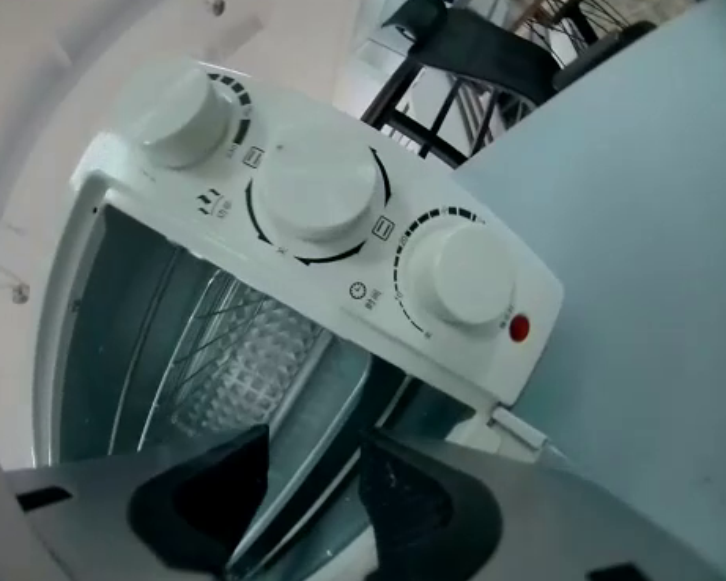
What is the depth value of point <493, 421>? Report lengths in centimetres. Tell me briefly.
From where the picture was taken, point <493, 421> is about 10.9cm away.

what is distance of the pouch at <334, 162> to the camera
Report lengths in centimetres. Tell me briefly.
The camera can't see the pouch from here.

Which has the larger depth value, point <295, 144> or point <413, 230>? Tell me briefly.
Ranking point <295, 144> and point <413, 230> by depth, the farther comes out as point <413, 230>.

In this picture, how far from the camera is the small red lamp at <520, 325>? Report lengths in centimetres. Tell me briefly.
The small red lamp at <520, 325> sits 10.7cm from the camera.

